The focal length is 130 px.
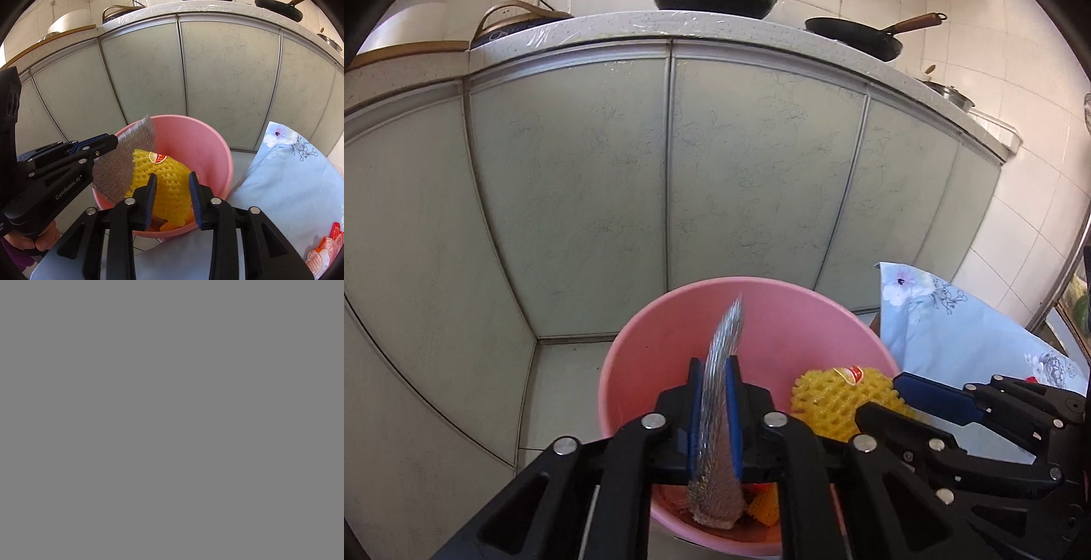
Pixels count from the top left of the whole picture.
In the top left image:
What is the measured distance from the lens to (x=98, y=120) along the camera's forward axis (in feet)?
1.822

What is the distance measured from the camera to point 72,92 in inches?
14.90

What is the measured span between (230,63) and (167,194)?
1.629 feet

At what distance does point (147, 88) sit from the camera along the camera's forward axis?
57.4cm

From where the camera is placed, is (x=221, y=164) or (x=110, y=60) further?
(x=110, y=60)

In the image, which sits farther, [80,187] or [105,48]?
[105,48]

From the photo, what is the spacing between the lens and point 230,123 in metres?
0.599

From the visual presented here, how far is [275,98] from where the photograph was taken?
42.6 cm

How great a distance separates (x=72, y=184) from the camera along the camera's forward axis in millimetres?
65

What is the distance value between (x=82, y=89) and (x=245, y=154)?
2.962ft

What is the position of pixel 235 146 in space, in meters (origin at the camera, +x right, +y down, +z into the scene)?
(0.361, 0.023, 0.696)

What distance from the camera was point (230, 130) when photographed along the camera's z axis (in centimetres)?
63.1

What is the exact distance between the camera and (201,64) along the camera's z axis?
1.441 feet

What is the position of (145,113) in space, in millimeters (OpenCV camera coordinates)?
(-145, -156, 689)

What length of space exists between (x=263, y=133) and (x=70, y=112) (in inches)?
35.00

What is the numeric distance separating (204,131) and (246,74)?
0.376m

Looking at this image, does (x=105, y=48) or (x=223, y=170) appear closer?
(x=223, y=170)
